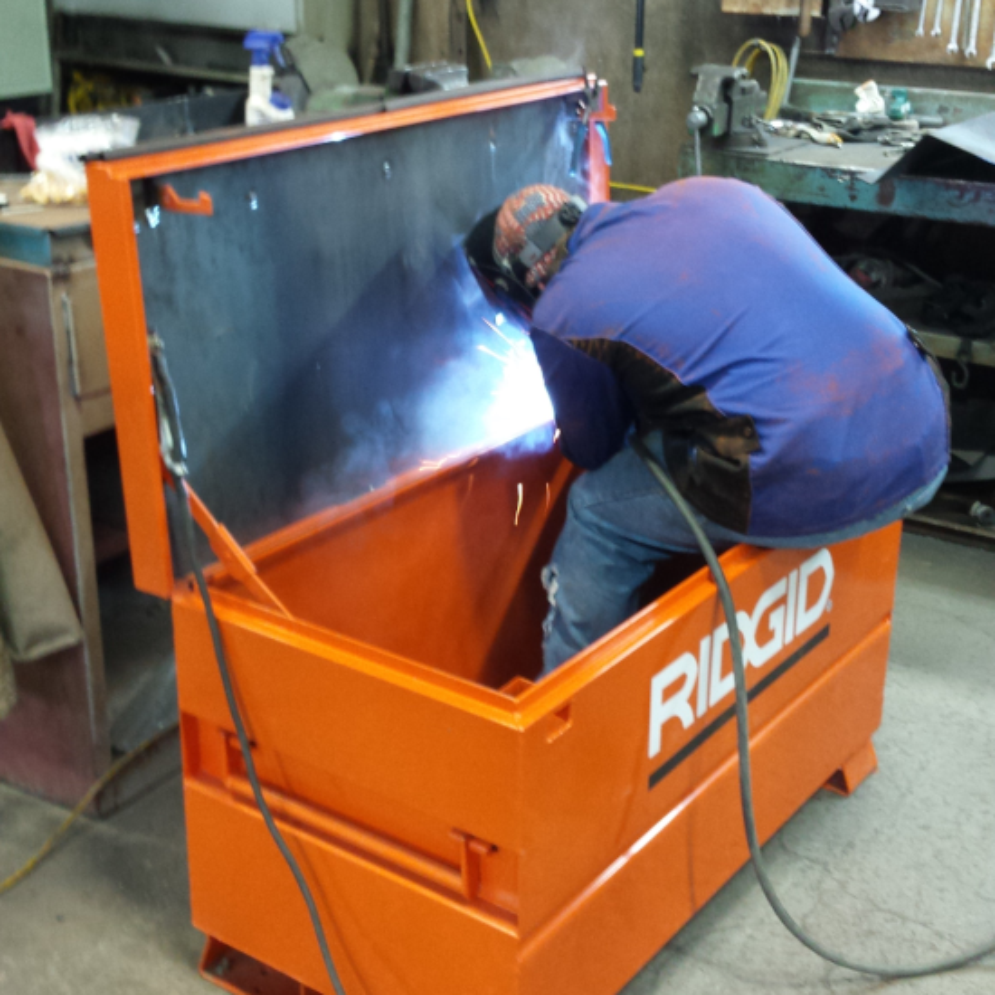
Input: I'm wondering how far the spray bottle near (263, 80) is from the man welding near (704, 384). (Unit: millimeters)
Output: About 1683mm.
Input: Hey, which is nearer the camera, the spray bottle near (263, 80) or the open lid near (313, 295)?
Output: The open lid.
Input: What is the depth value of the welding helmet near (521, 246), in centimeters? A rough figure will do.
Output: About 372cm.
